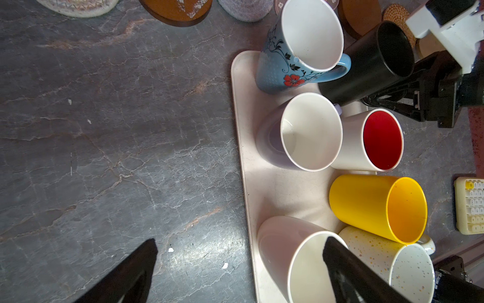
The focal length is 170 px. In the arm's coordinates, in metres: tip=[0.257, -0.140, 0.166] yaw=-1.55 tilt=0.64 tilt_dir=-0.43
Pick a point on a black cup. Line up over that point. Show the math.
Black cup: at (357, 85)
Where the gripper would land: (206, 198)
Offset right in the image ≈ 0.208 m
Offset up in the image ≈ 0.153 m
Image right, in the arm's axes = (cos(yaw), sin(yaw)) = (cos(-1.55), sin(-1.55)) = (0.021, -1.000)
Image up, in the arm's axes = (-sin(yaw), cos(yaw)) = (1.000, 0.021)
Move = offset right × image right + offset up × image up = 0.208 × (0.021, -1.000) + 0.153 × (1.000, 0.021) = (0.157, -0.205) m
Goal = tip + move = (0.257, -0.140) + (0.157, -0.205) = (0.414, -0.345) m
Length of the move = √(0.157² + (-0.205)²) = 0.258 m
Lined up before the move (within 0.02 m)? 0.258 ≥ 0.02, so no
